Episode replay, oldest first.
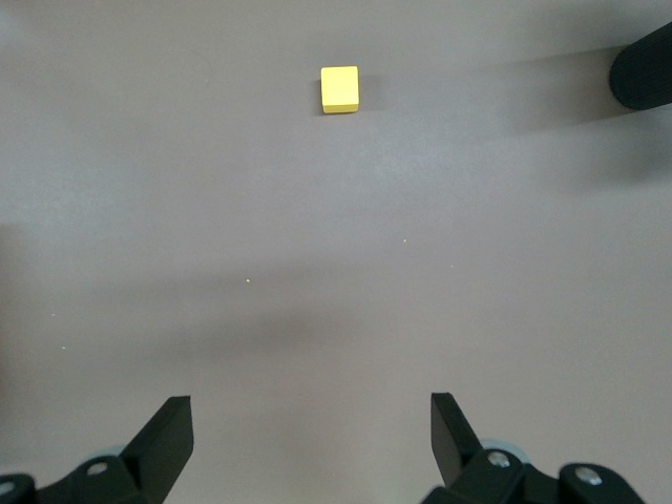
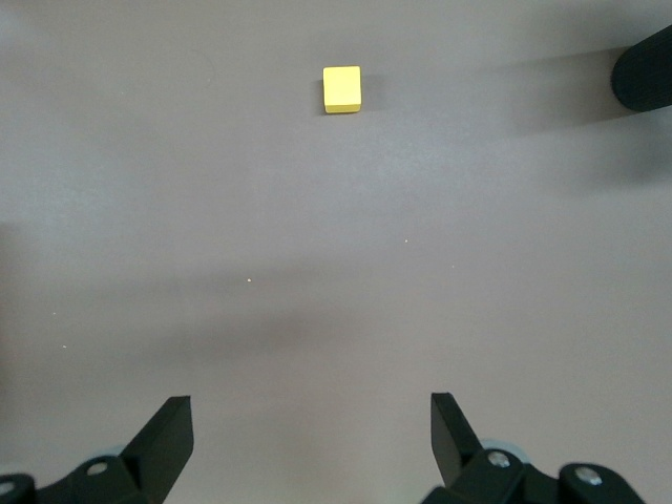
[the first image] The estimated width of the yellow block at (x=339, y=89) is 0.052 metres.
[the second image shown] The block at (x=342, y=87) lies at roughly 0.542 metres from the camera.
